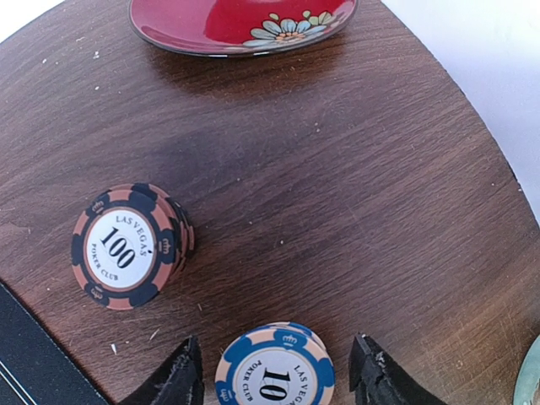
<question>The spot at pixel 443,121 — depth in centimeters? Number only.</question>
<answer>14.8</answer>
<question>Determine whether the spot at pixel 261,314 is positioned at a distance of less than 9 centimeters from the camera.</question>
<answer>No.</answer>
<question>If you measured straight from the spot at pixel 50,335 to the spot at pixel 443,121 with a ruler, what would you get in centimeters? Number only.</question>
<answer>25.2</answer>
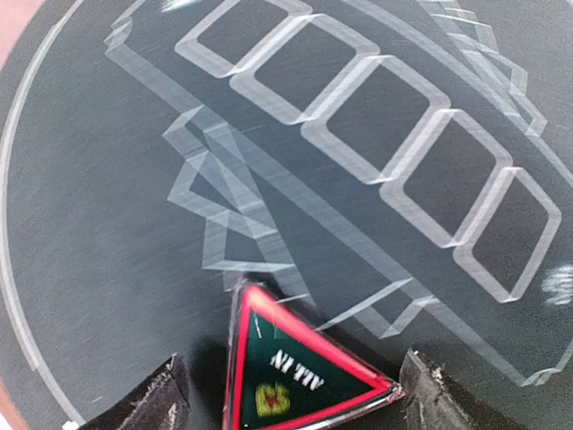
<question>The spot at pixel 346,395 — depth in centimeters? Number only.</question>
<answer>8.9</answer>
<question>Determine whether the spot at pixel 312,338 is positioned at a distance of less than 6.7 centimeters from the camera.</question>
<answer>No.</answer>
<question>If you measured straight from the spot at pixel 223,270 to the spot at pixel 81,317 with a ruler, what would you get in centimeters? Number only.</question>
<answer>7.1</answer>
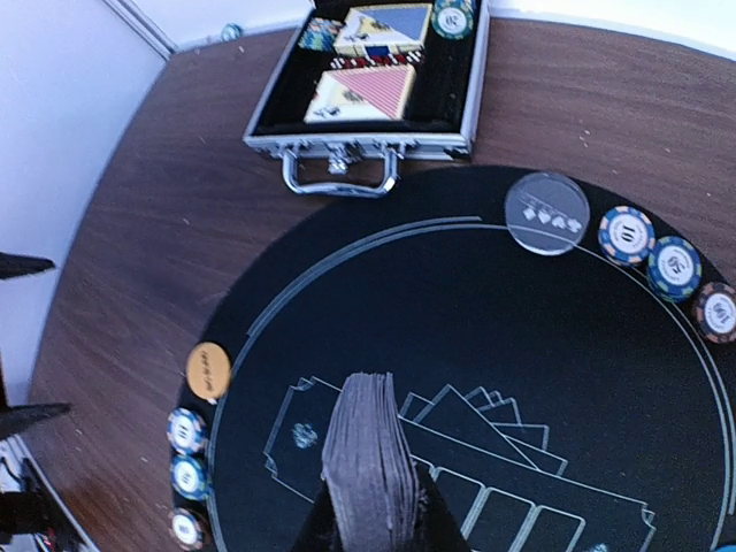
<question>The spot at pixel 266,262 — depth in centimeters? Number only.</question>
<answer>32.2</answer>
<question>Determine whether the spot at pixel 77,488 is positioned at a distance of less than 80 centimeters from the camera.</question>
<answer>Yes.</answer>
<question>If you measured straight from the spot at pixel 442,418 to the spot at pixel 294,389 with a ruler, what would you get in centimeters? Number only.</question>
<answer>11.0</answer>
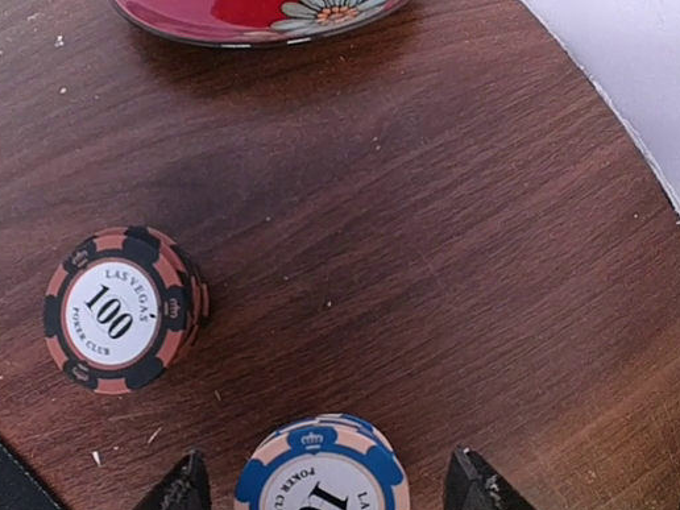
<question>The spot at pixel 469,285 — depth in centimeters? Number only.</question>
<answer>14.7</answer>
<question>Determine whether the spot at pixel 328,397 is positioned at a distance of less than 22 centimeters from the camera.</question>
<answer>Yes.</answer>
<question>If you measured straight from the spot at pixel 131,266 to the spot at pixel 537,382 with a ruler, what would you get in centimeters? Number only.</question>
<answer>13.0</answer>
